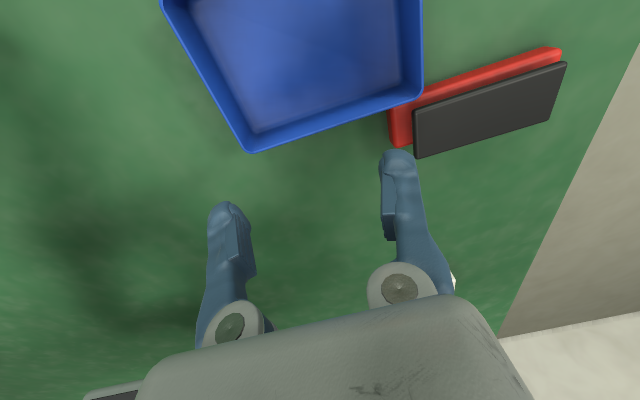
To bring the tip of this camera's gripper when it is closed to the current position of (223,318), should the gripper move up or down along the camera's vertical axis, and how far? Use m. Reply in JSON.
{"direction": "down", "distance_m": 0.041}

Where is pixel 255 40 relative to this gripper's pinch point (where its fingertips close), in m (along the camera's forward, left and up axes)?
(0.092, 0.054, 0.143)

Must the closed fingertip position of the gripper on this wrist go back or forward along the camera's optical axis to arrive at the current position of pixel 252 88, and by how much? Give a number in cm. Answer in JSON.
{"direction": "forward", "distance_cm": 11.7}

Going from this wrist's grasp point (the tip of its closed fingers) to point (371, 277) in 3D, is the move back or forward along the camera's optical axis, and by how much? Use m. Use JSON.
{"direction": "back", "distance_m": 0.056}

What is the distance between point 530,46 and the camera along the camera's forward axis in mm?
240

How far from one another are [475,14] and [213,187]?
34.5cm

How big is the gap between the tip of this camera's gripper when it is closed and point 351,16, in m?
0.186

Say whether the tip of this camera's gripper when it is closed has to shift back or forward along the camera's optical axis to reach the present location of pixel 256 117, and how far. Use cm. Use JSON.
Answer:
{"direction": "forward", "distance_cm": 13.6}

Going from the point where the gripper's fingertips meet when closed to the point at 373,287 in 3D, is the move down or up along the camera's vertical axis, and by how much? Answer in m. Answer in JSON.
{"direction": "down", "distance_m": 0.028}

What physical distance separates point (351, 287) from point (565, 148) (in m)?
0.422

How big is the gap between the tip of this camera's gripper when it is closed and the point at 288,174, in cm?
19.5

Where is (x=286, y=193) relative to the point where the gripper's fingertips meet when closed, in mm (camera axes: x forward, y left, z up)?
(209, 42, 5)

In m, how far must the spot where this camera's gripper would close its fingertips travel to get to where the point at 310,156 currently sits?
0.183

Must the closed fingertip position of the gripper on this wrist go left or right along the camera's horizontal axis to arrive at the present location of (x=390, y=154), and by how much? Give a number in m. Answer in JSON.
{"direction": "right", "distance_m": 0.037}

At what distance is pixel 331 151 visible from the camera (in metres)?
0.296

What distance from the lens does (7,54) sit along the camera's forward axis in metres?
0.208

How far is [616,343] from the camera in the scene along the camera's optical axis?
9.768 ft

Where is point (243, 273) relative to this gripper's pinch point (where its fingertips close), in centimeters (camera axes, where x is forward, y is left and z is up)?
(-2.5, 2.7, -3.5)

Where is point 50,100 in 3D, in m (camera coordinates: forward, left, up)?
(0.234, 0.271, 0.100)

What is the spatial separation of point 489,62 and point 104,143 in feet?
1.424
